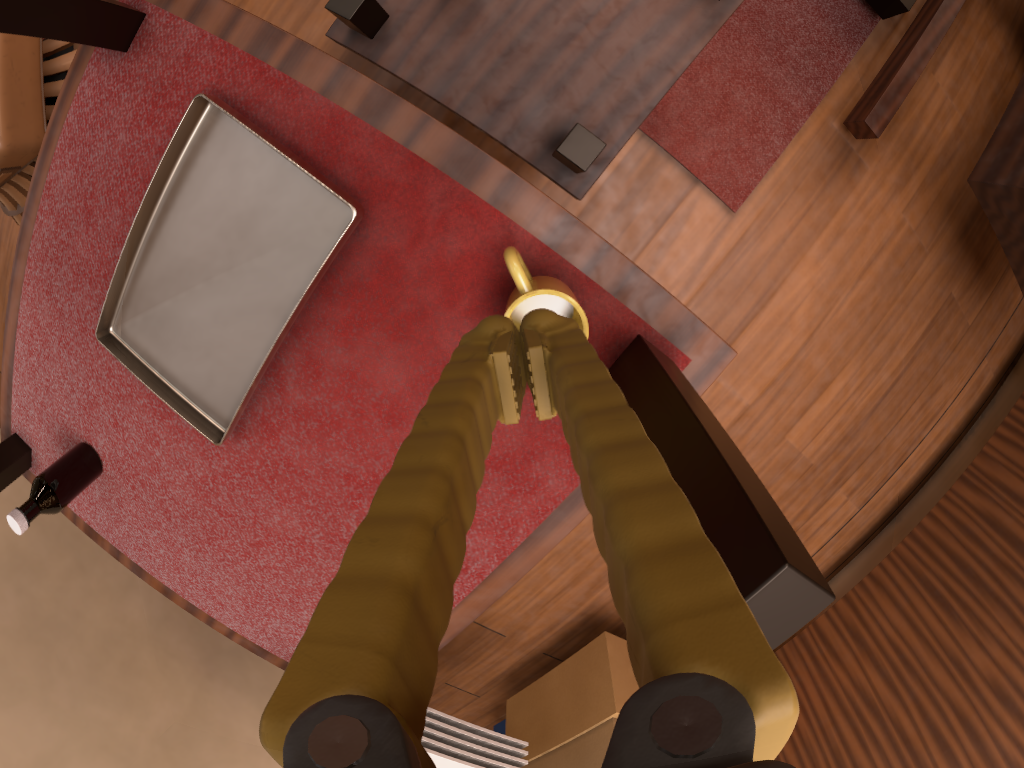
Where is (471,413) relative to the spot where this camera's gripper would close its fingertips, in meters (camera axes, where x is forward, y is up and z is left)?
(-0.075, -0.022, 0.018)

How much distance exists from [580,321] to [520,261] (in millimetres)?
75

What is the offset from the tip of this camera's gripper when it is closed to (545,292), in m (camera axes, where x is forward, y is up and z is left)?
(0.149, 0.058, -0.021)

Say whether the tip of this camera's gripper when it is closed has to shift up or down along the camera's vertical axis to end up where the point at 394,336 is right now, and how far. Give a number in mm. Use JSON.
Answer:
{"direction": "up", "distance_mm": 34}

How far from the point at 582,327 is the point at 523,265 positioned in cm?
7.9

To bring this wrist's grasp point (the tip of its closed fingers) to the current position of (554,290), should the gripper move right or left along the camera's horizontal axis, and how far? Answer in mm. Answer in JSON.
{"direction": "right", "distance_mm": 28}

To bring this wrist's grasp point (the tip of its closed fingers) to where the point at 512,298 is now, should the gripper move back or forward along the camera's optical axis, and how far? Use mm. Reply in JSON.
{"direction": "forward", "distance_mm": 178}

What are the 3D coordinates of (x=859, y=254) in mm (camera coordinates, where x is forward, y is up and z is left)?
(1139, 365, -979)

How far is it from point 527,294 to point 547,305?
7.7 cm

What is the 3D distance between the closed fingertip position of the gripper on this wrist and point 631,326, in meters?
0.263

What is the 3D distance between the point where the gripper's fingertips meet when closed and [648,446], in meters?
0.122

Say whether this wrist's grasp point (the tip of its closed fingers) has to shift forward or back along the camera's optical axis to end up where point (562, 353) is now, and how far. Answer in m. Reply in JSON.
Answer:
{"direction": "back", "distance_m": 0.046}

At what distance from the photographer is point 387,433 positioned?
1.709 ft

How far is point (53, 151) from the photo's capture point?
0.389 metres

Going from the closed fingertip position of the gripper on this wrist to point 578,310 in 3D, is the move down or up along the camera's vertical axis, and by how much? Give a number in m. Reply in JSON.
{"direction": "up", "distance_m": 0.045}

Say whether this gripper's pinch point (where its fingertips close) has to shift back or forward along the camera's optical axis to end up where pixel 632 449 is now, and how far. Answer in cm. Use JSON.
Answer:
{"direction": "back", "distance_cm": 11.5}

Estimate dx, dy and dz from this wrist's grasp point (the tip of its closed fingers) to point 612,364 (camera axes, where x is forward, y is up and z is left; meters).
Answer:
(0.251, 0.007, -0.094)

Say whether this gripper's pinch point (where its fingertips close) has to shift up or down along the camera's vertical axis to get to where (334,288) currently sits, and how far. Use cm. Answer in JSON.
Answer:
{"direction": "up", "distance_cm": 8.1}

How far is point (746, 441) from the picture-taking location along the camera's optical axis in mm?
1371

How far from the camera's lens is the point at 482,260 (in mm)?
448
